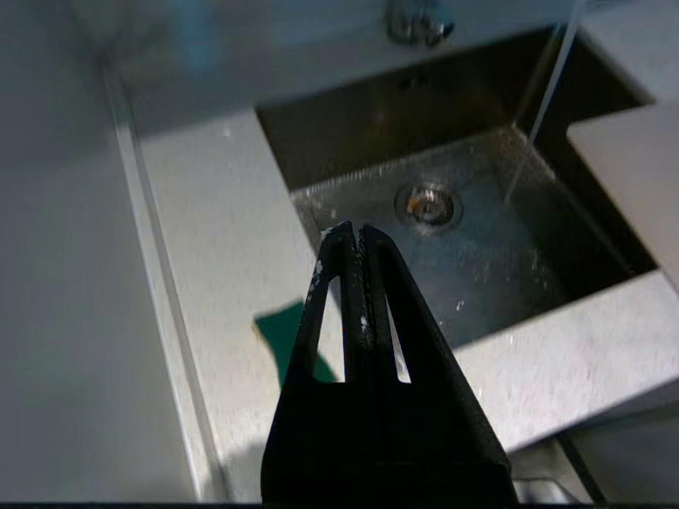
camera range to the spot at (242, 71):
22.9 inches.
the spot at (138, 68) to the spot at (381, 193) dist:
14.0 inches.
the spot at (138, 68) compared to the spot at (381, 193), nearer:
The spot at (138, 68).
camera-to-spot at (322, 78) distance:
22.4 inches.
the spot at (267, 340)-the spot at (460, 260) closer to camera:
The spot at (267, 340).
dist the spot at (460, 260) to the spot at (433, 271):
1.7 inches.
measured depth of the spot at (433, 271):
24.7 inches.
